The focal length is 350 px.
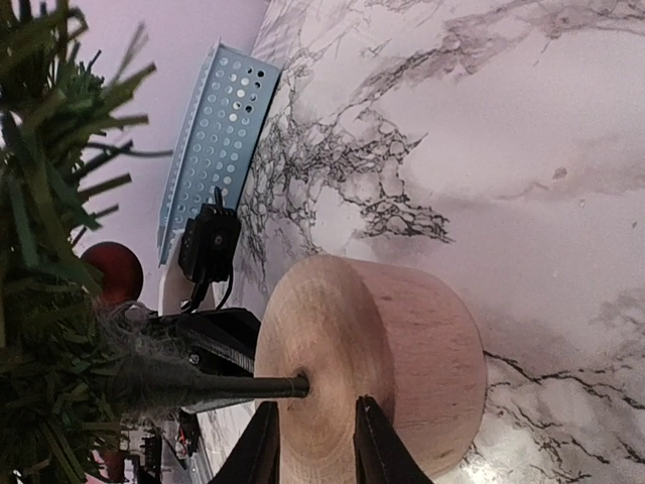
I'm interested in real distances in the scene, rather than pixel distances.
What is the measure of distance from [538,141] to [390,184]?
0.09 metres

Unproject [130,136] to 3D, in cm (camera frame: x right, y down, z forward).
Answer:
(-34.6, -19.4, 57.3)

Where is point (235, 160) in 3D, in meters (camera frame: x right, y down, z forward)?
(-0.095, -0.094, 0.403)

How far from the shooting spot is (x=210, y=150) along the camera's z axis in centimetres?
38.2

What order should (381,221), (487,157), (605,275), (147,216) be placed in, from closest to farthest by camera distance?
(605,275)
(487,157)
(381,221)
(147,216)

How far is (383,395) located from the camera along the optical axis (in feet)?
0.31

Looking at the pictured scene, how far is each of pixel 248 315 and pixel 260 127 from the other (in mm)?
250

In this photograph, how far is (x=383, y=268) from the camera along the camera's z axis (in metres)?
0.13

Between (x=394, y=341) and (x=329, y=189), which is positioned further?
(x=329, y=189)

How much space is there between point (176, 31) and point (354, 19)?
1.527 ft

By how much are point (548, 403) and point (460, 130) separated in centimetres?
12.0

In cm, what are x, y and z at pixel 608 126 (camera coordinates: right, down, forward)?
(9.9, -3.8, 8.4)

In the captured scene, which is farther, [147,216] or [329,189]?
[147,216]

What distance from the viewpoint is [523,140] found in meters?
0.12

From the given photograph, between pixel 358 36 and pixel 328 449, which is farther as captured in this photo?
pixel 358 36

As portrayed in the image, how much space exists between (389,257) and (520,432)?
10.5 centimetres

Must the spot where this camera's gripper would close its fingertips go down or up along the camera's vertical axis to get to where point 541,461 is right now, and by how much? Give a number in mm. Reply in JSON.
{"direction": "down", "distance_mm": 23}

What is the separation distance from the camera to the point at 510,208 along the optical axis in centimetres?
11.7

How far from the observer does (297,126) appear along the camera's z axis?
1.021 ft

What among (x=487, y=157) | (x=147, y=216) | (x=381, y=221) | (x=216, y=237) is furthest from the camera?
(x=147, y=216)

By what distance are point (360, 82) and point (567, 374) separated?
217 millimetres

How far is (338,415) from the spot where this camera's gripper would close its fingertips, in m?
0.02

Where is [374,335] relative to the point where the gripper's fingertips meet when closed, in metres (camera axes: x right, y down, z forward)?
(0.017, -0.023, 0.008)

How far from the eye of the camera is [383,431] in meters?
0.07

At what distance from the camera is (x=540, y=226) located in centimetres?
10.5

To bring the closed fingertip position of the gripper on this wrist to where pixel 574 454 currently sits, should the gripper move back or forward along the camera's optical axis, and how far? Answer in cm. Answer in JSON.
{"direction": "back", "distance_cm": 2.0}

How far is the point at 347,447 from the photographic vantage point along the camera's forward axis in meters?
0.10
